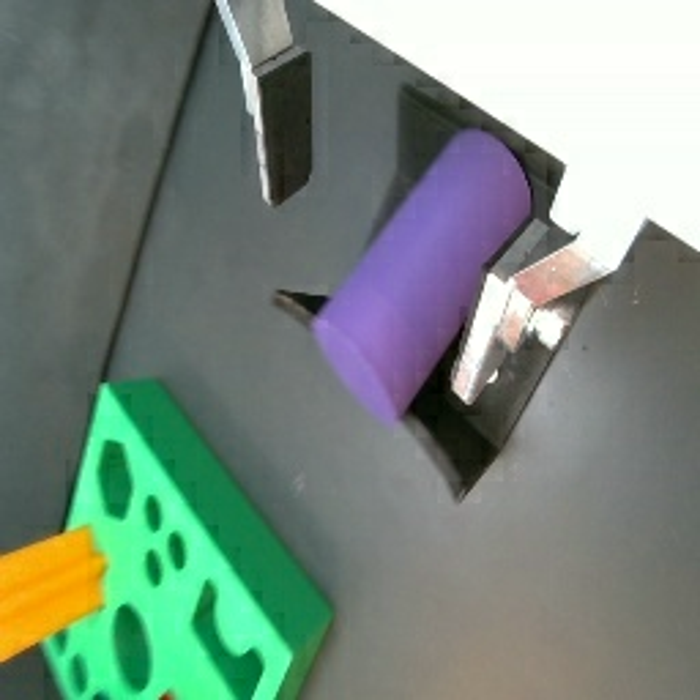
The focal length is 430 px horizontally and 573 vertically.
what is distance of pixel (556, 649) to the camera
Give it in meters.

0.227 meters

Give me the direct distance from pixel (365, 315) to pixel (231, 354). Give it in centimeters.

20.1 centimeters

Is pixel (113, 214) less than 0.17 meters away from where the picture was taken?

No

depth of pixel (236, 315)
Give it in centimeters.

34.2 centimeters

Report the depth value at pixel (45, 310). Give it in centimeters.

39.8 centimeters

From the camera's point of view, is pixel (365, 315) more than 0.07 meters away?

Yes

